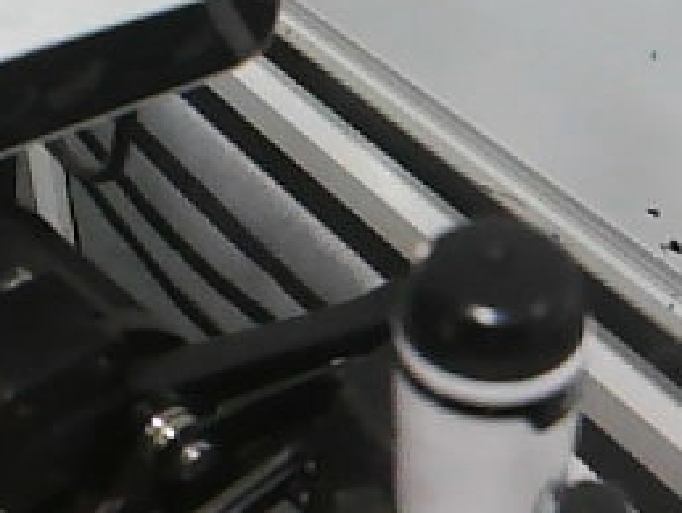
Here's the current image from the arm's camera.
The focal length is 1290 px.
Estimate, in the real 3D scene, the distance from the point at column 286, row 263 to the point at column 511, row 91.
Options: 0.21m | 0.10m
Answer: 0.21m
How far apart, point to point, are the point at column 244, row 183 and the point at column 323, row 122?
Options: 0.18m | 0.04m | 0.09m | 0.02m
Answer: 0.09m
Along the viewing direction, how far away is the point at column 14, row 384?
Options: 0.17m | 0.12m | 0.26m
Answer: 0.17m
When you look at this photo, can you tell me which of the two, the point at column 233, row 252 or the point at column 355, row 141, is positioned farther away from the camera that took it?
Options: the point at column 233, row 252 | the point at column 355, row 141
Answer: the point at column 233, row 252
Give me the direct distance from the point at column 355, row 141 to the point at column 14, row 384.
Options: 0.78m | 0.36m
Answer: 0.36m
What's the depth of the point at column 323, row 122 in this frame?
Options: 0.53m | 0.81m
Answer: 0.53m
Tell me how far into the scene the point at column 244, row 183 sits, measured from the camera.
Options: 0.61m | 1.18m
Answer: 0.61m
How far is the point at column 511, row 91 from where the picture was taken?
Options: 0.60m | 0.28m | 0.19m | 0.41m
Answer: 0.41m
